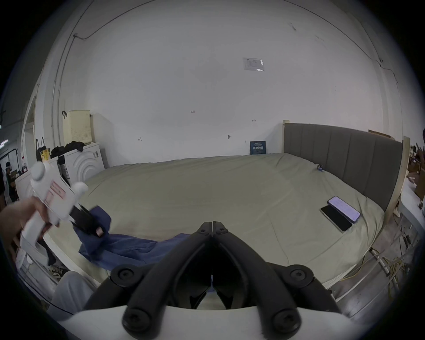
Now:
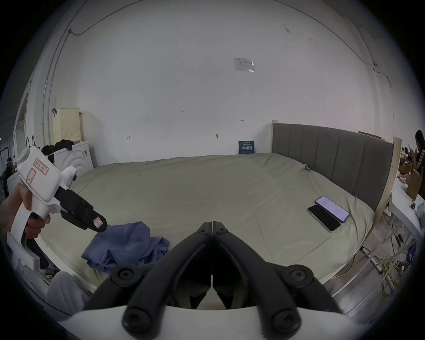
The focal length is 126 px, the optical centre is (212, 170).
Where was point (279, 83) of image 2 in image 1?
[288, 82]
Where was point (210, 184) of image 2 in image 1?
[223, 185]
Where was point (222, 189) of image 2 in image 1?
[235, 190]
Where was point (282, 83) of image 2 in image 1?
[291, 82]
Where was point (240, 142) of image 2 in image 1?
[251, 142]
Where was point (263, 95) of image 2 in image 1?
[272, 95]
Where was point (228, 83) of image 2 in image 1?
[238, 83]
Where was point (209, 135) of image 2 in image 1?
[220, 136]
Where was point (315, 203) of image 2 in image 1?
[327, 203]
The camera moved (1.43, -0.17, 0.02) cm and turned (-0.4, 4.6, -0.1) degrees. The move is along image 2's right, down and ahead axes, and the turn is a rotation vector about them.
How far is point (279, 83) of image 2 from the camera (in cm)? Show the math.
In image 1: (288, 82)
Lens distortion: too large to triangulate
Estimated depth ≈ 107.7 cm
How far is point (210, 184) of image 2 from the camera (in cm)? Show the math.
In image 1: (223, 185)
Lens distortion: small
With the camera's turn undone = (223, 185) rotated by (0.4, -4.6, 0.1) degrees = (213, 184)
Parallax in x = 213 − 210 = 3 px, too small to triangulate
Estimated depth ≈ 62.6 cm
